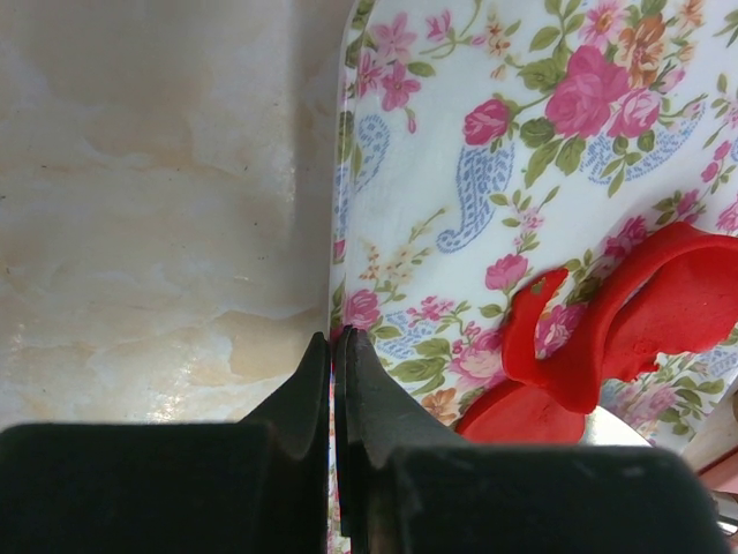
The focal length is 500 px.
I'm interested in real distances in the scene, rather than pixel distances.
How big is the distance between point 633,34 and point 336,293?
0.107 meters

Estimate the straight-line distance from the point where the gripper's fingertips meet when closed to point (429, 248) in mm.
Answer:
38

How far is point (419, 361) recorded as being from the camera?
0.581 ft

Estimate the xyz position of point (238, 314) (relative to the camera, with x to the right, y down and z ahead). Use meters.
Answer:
(-0.038, 0.011, 0.141)

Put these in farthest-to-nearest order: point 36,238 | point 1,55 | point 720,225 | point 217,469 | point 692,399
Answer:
point 692,399
point 720,225
point 36,238
point 1,55
point 217,469

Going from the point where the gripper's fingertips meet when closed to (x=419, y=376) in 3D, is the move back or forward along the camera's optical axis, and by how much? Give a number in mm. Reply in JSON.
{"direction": "forward", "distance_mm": 32}

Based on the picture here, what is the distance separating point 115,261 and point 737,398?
13.82 inches

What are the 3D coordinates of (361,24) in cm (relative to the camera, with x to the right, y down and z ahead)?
(-0.2, -5.5, 10.9)

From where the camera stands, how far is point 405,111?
124 millimetres

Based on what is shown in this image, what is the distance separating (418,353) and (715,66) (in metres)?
0.127

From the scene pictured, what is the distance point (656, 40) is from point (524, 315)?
0.300 feet

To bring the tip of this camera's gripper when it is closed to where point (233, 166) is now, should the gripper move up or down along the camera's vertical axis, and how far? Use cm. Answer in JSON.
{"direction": "up", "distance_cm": 4.5}

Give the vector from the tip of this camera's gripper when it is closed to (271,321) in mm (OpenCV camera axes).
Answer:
(-21, -6, -1)

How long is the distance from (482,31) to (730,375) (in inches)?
9.38

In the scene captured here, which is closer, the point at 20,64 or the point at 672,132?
the point at 20,64

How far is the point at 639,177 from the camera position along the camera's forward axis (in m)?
0.168

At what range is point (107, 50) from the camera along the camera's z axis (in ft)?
0.308

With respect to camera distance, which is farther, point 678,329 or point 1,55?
point 678,329

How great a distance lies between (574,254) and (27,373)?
0.173 meters

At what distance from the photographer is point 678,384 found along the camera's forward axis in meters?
0.265

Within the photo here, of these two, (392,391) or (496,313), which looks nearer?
(392,391)

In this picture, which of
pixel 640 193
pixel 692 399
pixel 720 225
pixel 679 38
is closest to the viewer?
pixel 679 38

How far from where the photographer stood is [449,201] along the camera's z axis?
0.144m

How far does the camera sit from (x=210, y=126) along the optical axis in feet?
0.359

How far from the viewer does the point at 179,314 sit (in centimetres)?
13.4

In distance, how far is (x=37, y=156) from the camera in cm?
10.0

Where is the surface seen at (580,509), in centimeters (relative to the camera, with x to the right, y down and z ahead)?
(1.3, 1.4, 3.1)
